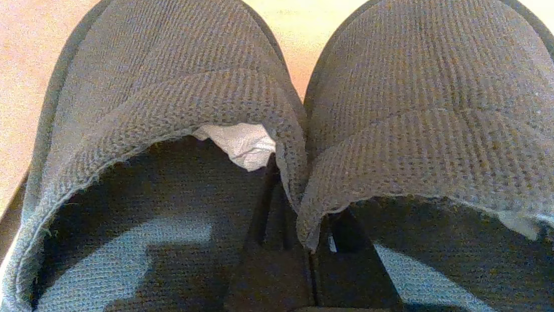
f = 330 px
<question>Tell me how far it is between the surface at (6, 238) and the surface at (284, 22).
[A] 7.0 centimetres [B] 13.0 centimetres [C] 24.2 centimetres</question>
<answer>[C]</answer>
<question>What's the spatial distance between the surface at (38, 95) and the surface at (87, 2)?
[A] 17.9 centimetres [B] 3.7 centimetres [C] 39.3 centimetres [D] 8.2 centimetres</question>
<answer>[D]</answer>
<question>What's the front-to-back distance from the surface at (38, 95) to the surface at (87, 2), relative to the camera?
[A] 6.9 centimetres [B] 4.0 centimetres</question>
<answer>[B]</answer>
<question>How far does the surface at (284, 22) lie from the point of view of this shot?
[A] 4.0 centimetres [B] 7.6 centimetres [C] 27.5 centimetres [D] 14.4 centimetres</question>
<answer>[C]</answer>
